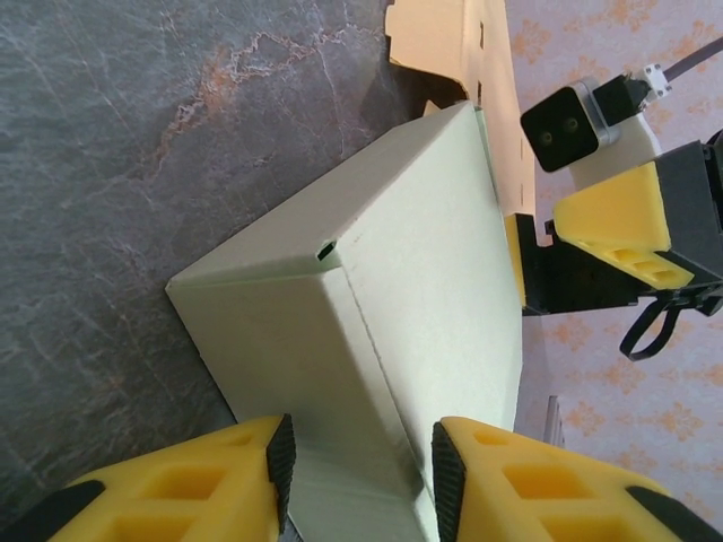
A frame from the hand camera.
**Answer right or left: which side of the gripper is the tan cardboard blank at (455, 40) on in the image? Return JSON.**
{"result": "right"}

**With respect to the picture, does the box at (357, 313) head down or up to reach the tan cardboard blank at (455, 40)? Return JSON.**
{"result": "up"}

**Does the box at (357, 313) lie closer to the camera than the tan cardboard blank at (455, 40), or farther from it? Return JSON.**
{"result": "closer"}

